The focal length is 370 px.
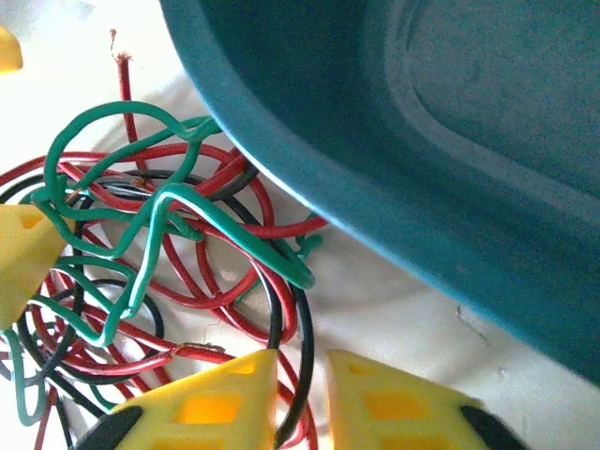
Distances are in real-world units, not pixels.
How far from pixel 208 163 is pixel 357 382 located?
85mm

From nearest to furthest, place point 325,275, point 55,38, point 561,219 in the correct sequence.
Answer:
point 561,219 → point 325,275 → point 55,38

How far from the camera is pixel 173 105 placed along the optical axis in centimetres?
13.1

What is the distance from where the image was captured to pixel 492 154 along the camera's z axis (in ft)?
0.29

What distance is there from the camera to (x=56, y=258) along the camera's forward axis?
0.12 m

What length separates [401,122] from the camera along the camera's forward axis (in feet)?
0.31

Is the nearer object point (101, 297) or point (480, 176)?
point (480, 176)

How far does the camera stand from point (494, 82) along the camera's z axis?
0.09 meters

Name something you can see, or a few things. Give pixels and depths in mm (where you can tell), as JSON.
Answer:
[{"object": "black cable", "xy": [306, 356]}, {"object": "teal wall", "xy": [422, 142], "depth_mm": 93}]

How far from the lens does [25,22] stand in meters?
0.16

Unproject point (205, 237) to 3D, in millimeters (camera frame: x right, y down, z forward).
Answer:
(-32, 3, 124)

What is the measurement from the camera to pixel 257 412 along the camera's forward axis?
63mm

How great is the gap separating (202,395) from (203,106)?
0.09 metres

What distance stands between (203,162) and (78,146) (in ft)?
0.21

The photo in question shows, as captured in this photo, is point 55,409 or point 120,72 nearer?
point 120,72

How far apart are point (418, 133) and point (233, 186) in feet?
0.17

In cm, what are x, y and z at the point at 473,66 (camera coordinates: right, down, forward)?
(4.2, -4.0, 8.9)

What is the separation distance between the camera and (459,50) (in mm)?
90
